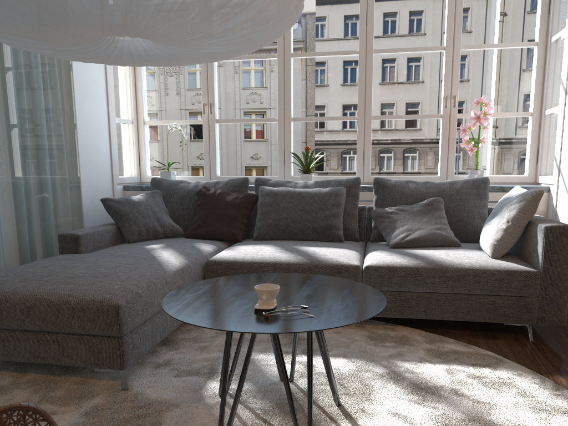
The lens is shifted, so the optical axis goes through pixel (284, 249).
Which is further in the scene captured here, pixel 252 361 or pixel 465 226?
pixel 465 226

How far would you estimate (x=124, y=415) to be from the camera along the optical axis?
1.91 metres

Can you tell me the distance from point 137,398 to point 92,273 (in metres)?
0.74

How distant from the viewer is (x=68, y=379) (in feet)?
7.37

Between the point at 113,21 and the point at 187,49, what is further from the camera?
the point at 187,49

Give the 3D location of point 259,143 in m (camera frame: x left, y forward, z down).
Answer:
(3.05, 60.53, -13.07)

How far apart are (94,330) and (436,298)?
1806mm

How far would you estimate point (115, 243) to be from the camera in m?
3.49

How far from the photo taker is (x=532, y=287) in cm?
266

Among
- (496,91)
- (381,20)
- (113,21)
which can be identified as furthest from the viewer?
(381,20)

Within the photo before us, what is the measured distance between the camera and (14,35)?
6.04 feet

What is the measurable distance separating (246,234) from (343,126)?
56.5 m

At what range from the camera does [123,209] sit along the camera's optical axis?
3.53 m

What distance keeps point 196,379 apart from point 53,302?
0.71 metres

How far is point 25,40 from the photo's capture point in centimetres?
192

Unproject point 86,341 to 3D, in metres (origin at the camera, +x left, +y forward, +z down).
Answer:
(0.85, 2.12, 0.40)

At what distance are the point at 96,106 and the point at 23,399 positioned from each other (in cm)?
255

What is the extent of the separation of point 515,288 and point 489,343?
33cm

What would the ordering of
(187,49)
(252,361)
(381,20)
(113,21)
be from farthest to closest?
(381,20), (252,361), (187,49), (113,21)

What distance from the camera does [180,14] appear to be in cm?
166

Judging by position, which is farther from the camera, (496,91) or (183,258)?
(496,91)

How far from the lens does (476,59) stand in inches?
2012

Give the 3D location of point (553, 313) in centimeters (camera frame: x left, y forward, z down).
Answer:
(-147, 267, 35)
